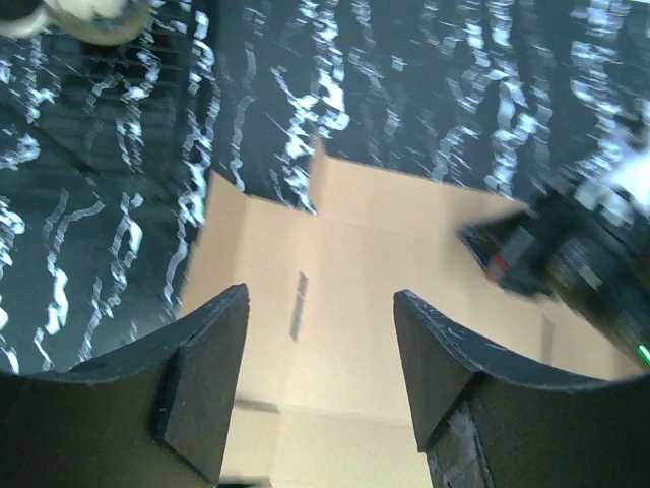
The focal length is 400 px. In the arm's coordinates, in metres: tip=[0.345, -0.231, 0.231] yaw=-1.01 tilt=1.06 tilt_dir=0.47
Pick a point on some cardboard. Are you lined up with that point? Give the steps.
Cardboard: pixel (321, 416)
Spot straight below the gripper: (282, 313)
Offset right in the picture ≈ 0.038 m
Offset up in the picture ≈ -0.090 m
Picture right, in the arm's axes = (cos(yaw), sin(yaw)) = (cos(-1.01), sin(-1.01)) = (0.532, -0.847)
Picture up, in the arm's axes = (-sin(yaw), cos(yaw)) = (0.847, 0.532)
Move = offset right × picture right + offset up × picture up = 0.038 × (0.532, -0.847) + (-0.090) × (0.847, 0.532) = (-0.056, -0.080) m
New position = tip + move = (0.345, -0.231) + (-0.056, -0.080) = (0.289, -0.311) m
Distance to move = √((-0.056)² + (-0.080)²) = 0.098 m
Lined up (within 0.02 m)? 0.098 ≥ 0.02, so no
